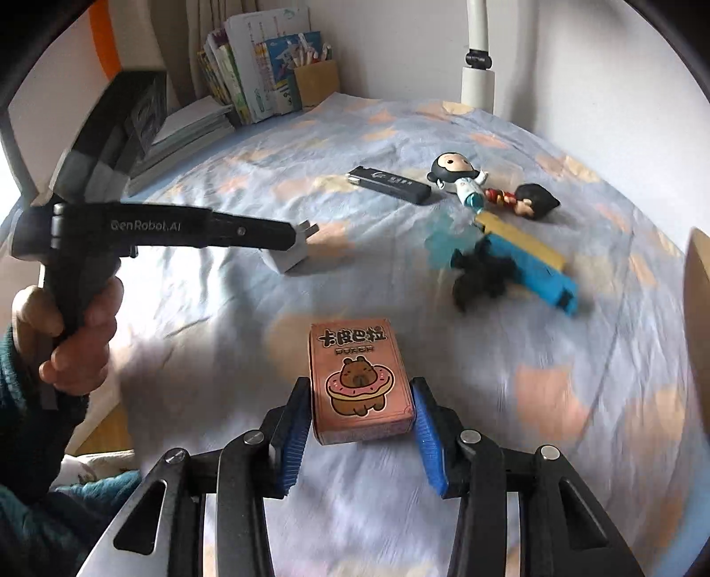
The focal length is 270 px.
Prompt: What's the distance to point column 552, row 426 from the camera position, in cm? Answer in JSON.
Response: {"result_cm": 11}

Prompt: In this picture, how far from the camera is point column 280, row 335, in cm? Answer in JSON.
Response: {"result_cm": 16}

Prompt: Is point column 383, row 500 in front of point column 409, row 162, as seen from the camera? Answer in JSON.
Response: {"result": true}

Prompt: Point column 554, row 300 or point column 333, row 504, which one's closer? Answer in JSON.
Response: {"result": "point column 333, row 504"}

